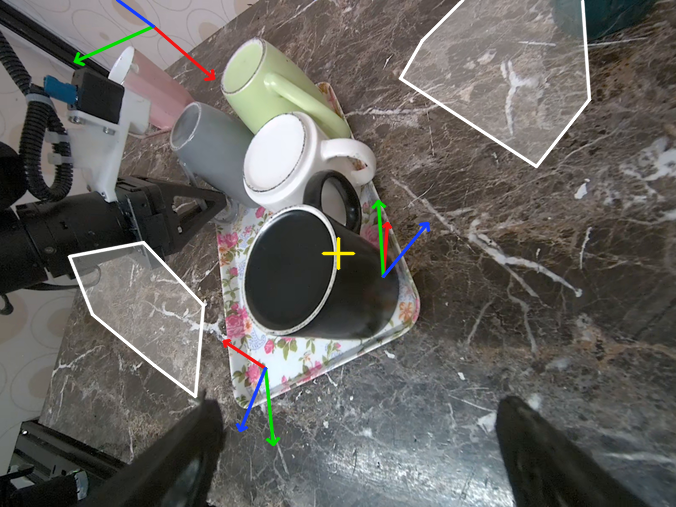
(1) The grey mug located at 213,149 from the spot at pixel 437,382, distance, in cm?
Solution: 29
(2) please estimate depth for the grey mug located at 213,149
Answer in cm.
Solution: 30
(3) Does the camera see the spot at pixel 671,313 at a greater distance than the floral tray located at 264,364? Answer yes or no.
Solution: No
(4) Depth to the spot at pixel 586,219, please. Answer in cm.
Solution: 18
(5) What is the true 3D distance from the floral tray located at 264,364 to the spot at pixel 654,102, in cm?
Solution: 38
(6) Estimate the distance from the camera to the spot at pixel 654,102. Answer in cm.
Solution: 17
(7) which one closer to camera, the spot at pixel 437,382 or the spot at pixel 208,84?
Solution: spot at pixel 437,382
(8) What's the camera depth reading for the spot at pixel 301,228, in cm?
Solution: 19
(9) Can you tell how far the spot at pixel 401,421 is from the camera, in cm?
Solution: 21
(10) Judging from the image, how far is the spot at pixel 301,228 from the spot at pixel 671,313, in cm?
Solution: 22
